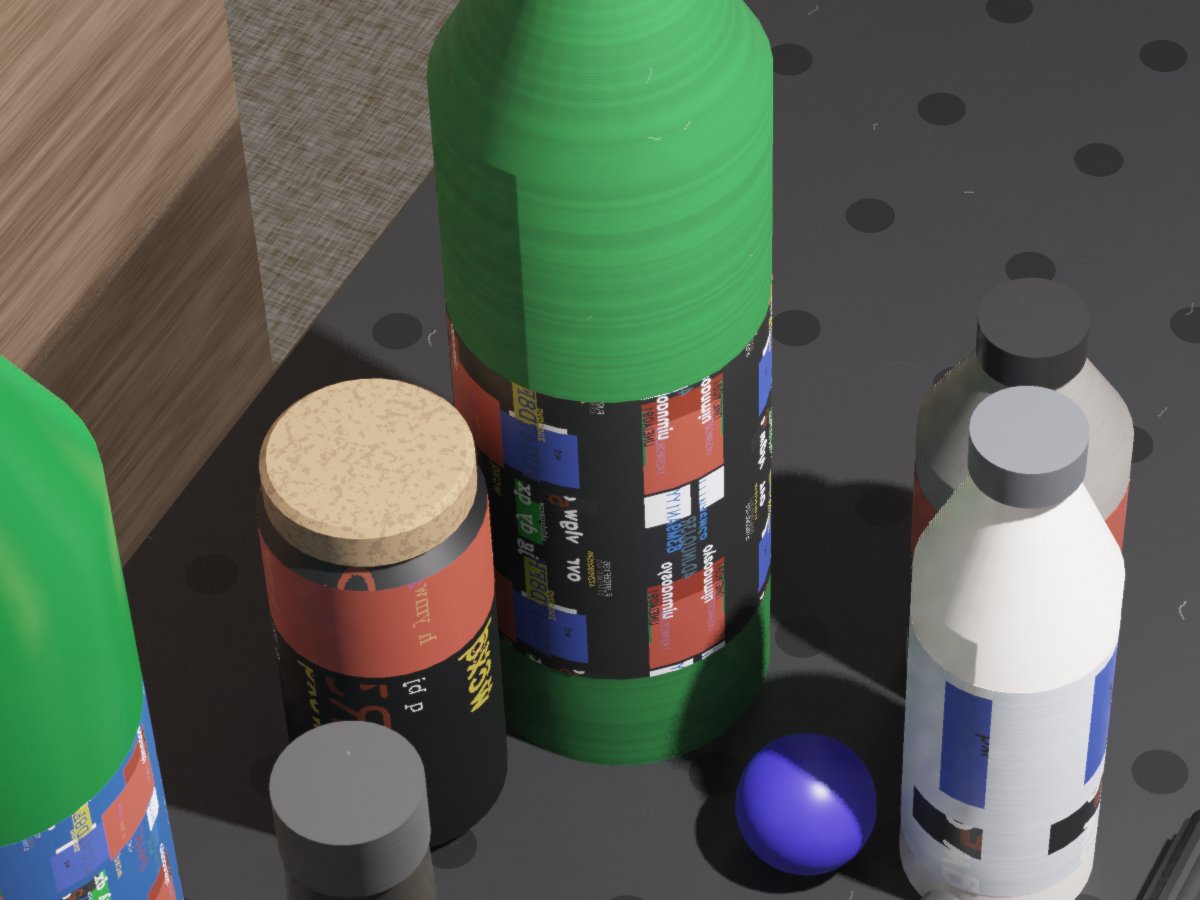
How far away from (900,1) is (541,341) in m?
0.389

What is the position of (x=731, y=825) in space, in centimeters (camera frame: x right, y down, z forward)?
(3.8, 10.8, 110.5)

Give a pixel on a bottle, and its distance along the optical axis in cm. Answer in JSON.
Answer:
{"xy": [1011, 663], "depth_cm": 99.2}

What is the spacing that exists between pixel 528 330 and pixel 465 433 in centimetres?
4.1

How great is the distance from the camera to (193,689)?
1145 millimetres

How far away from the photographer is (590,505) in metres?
1.037

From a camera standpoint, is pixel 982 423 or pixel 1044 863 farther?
pixel 1044 863

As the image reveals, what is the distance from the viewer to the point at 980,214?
4.166 ft

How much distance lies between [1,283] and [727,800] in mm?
770

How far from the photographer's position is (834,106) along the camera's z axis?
130.7 centimetres

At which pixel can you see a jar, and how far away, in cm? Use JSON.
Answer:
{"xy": [387, 583], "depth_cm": 101.0}

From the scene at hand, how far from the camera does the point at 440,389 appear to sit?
1.224 m

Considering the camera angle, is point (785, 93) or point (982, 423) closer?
point (982, 423)

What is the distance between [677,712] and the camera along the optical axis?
3.633 ft

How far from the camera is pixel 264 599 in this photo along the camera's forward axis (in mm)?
1167

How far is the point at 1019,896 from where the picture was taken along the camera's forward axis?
1068 millimetres

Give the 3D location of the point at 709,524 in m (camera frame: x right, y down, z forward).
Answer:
(0.030, 0.020, 1.055)

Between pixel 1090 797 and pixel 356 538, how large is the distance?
217 mm

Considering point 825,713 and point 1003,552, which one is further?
point 825,713
